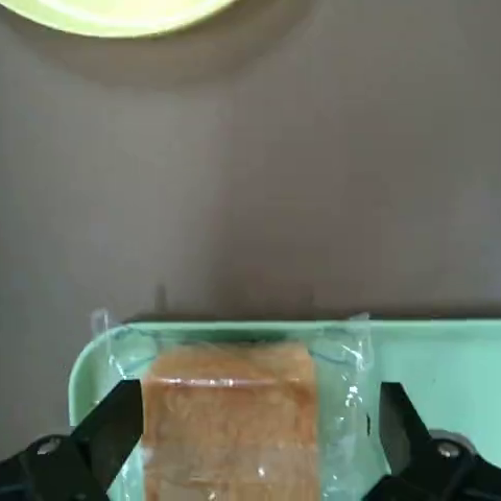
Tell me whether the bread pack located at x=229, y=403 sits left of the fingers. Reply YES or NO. YES
